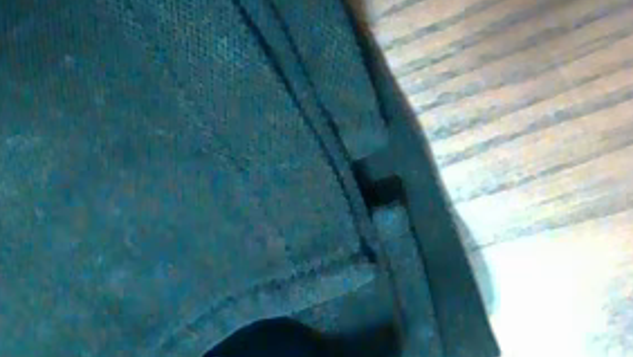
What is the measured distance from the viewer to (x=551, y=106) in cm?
14.2

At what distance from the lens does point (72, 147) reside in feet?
0.416

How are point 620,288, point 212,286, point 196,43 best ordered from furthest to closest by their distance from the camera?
point 620,288 > point 212,286 > point 196,43

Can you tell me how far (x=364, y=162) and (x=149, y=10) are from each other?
5.1 centimetres

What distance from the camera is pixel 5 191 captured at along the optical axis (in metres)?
0.129

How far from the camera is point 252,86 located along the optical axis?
12.5cm

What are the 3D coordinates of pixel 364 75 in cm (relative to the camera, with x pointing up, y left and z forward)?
(1.8, -0.8, 13.3)

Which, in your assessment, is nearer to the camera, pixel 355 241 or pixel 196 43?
pixel 196 43

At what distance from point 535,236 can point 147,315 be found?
0.266 feet

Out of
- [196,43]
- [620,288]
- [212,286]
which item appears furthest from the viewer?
[620,288]

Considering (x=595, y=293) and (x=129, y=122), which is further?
(x=595, y=293)

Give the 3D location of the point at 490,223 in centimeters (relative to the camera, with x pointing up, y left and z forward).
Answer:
(-0.9, -3.5, 15.2)

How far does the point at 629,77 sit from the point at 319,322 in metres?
0.075

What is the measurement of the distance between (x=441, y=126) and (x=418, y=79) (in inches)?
0.42

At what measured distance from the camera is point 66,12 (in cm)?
11.6

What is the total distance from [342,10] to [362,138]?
2.4 centimetres

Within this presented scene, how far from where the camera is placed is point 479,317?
0.510ft

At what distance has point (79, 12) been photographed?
0.380ft

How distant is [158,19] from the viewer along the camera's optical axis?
0.386 feet

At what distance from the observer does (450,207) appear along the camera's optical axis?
0.151 m

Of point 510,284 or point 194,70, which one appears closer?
point 194,70

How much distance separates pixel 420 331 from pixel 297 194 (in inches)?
1.67

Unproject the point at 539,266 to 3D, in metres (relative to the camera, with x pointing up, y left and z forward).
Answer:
(-0.019, -0.047, 0.157)
